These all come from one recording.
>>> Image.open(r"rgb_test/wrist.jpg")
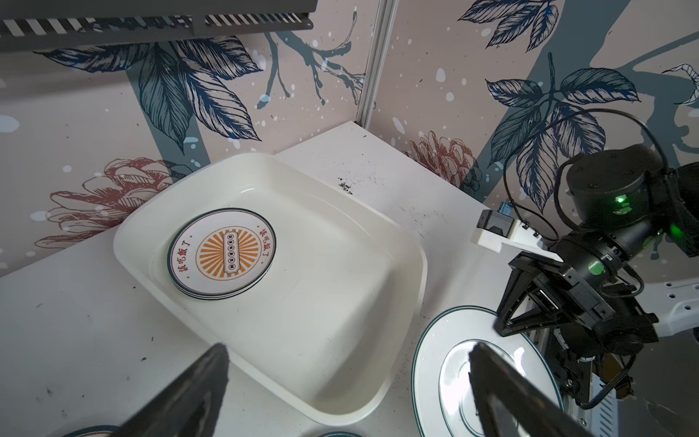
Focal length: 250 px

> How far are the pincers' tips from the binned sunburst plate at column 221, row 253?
That's about 17.2 inches.
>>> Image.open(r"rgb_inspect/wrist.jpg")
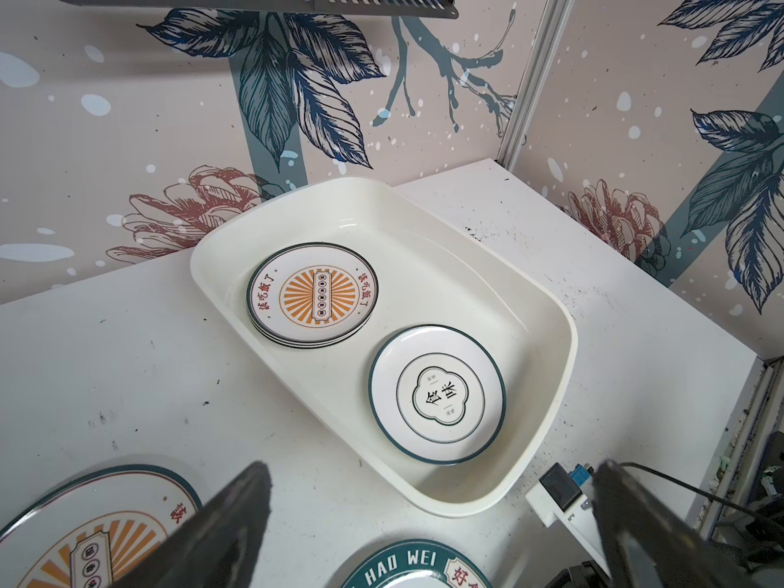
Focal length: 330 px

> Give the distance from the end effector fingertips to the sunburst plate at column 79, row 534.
The sunburst plate at column 79, row 534 is 16.0 inches away.
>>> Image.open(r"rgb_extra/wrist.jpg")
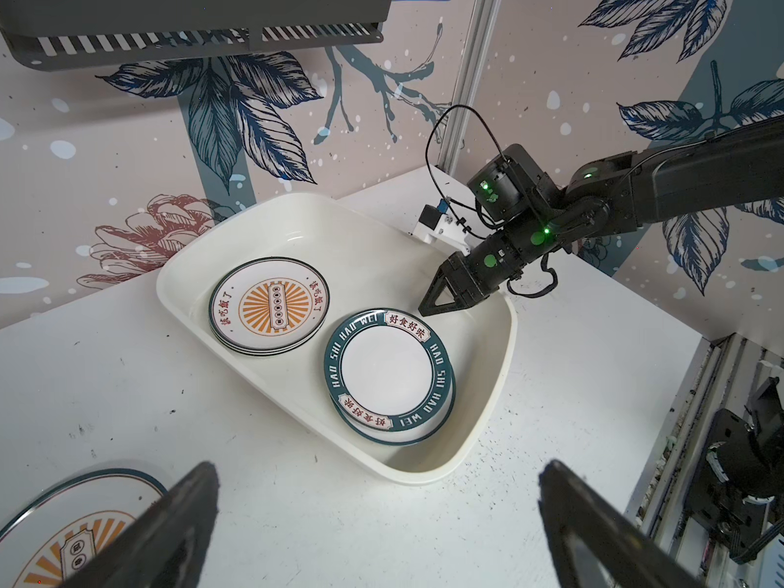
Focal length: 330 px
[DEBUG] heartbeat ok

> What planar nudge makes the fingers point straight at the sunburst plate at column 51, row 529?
Move 12.8 inches to the left and 10.5 inches down to align with the sunburst plate at column 51, row 529.
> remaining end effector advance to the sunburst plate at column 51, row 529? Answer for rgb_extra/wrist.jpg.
5.4 inches.
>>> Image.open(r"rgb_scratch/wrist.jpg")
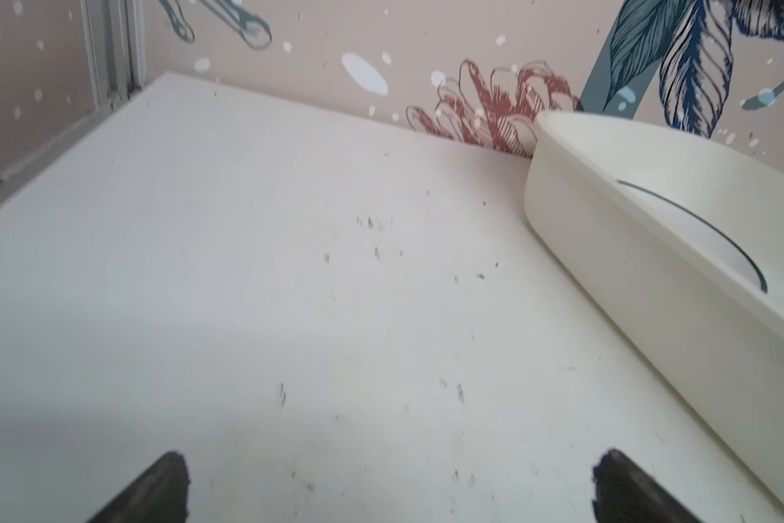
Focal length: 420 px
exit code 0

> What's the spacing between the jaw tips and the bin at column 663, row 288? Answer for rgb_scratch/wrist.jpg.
9.7 inches from the fingertips.
